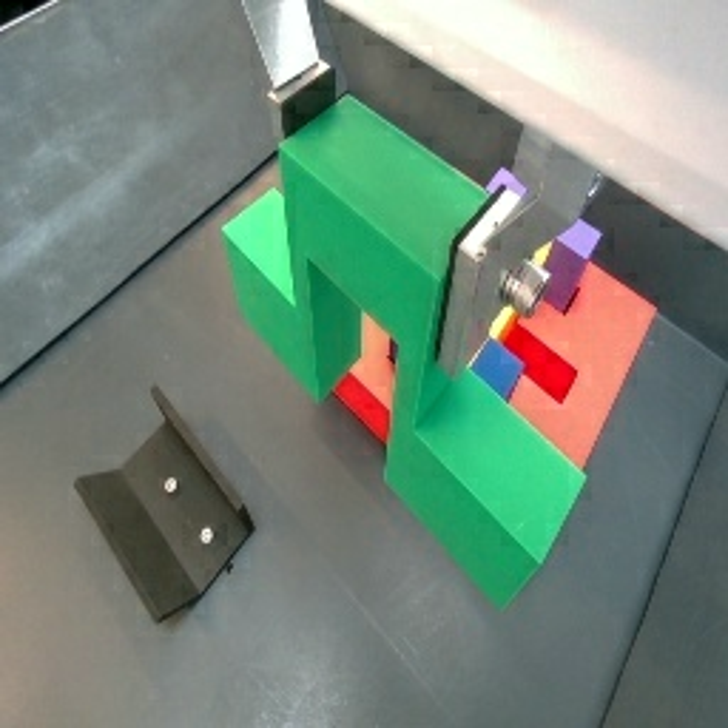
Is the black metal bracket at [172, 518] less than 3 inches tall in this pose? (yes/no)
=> Yes.
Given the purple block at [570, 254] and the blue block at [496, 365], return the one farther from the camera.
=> purple block
